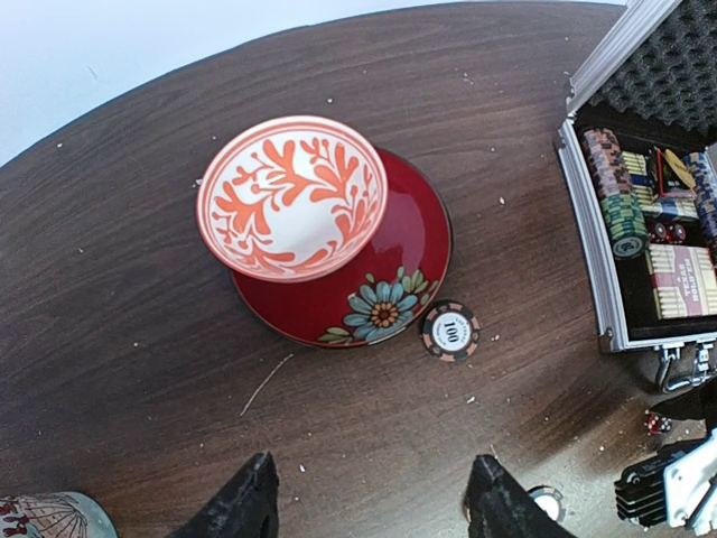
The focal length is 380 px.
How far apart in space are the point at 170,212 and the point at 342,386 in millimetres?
198

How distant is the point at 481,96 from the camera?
33.1cm

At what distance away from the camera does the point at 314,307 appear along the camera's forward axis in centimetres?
24.8

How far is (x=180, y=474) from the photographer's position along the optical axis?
8.54 inches

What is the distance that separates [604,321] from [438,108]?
0.236 meters

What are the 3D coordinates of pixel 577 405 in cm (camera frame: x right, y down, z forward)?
(15.5, 9.3, 23.9)

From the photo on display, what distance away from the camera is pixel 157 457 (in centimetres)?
22.0

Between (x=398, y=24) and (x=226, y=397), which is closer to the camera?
(x=226, y=397)

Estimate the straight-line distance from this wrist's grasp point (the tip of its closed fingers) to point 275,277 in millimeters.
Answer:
130

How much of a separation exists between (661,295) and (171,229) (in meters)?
0.402

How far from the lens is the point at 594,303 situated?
0.265 metres

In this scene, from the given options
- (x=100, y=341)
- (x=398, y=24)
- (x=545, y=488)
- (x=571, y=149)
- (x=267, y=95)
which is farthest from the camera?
(x=398, y=24)

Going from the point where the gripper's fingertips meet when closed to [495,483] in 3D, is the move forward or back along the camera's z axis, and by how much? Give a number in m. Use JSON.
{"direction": "back", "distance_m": 0.019}

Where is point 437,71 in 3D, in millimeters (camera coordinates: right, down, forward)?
(71, -213, 341)

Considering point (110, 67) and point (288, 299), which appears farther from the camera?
point (110, 67)

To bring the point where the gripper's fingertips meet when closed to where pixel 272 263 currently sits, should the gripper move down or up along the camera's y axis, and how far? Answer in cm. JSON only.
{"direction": "up", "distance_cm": 6.3}

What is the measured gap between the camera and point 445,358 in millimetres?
244

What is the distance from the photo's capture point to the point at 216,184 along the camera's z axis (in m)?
0.222

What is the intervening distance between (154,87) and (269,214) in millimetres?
249

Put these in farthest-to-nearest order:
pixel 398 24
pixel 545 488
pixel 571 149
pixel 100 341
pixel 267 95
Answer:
pixel 398 24
pixel 267 95
pixel 571 149
pixel 100 341
pixel 545 488

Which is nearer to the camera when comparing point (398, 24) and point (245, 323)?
point (245, 323)

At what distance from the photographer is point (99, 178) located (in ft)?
0.964

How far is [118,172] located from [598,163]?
435 millimetres

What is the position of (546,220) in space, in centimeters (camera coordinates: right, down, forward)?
(14.8, -5.0, 28.7)

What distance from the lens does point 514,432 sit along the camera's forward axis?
9.19 inches

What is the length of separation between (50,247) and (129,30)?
23.2 cm

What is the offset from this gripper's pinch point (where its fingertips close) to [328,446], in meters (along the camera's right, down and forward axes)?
(-0.027, 0.056, 0.136)
